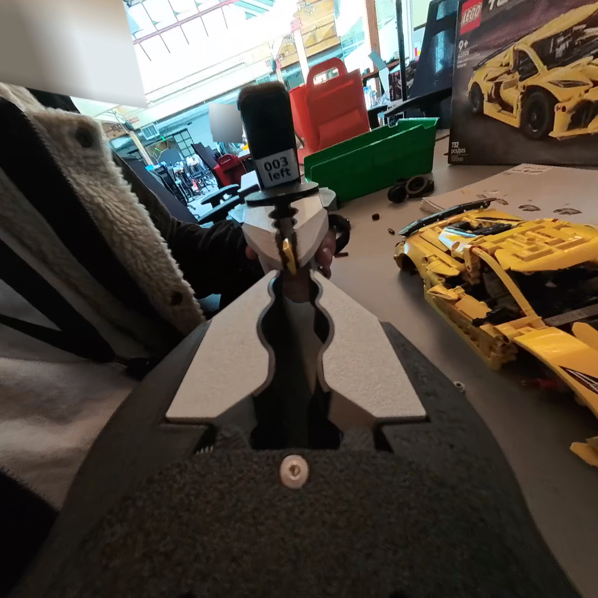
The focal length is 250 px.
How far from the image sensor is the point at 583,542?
11.7cm

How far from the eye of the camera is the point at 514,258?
181 mm

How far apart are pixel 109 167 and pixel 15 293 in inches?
4.92

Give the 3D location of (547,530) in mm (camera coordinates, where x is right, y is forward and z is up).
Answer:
(122, 123, -114)

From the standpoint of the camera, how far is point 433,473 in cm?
4.9

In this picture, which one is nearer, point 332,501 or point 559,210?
point 332,501

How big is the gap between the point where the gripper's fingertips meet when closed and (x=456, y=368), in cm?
15.4

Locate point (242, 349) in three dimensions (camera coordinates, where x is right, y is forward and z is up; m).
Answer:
(-0.019, 0.083, -0.017)

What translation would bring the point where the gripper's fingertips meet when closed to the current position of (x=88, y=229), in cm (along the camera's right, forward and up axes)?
(-17.2, 5.5, 4.2)

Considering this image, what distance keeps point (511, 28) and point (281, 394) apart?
62.9 centimetres

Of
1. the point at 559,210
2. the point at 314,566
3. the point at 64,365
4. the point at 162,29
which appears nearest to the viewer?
the point at 314,566

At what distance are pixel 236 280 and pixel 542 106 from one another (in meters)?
0.546

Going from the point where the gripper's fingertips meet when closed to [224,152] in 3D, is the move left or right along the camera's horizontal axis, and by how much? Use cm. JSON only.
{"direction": "left", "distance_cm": 111.5}

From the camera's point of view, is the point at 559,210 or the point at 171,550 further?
the point at 559,210

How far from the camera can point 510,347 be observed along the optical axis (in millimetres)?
178

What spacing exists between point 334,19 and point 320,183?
6486 mm

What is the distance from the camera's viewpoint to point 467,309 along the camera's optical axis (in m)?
0.195

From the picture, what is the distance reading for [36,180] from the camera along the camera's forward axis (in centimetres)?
18.1

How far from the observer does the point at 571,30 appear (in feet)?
1.099

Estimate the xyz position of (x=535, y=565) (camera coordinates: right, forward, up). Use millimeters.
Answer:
(39, 41, -44)

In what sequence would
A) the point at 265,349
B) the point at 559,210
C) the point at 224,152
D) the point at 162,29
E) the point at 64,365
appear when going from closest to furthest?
the point at 265,349, the point at 64,365, the point at 559,210, the point at 224,152, the point at 162,29

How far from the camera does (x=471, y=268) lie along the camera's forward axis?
8.46 inches

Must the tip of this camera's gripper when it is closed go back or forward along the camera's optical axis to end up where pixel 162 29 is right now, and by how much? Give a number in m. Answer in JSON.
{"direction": "forward", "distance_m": 4.161}

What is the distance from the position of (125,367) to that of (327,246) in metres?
0.217

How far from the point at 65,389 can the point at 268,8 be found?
22.374 ft

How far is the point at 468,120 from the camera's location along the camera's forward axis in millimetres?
498
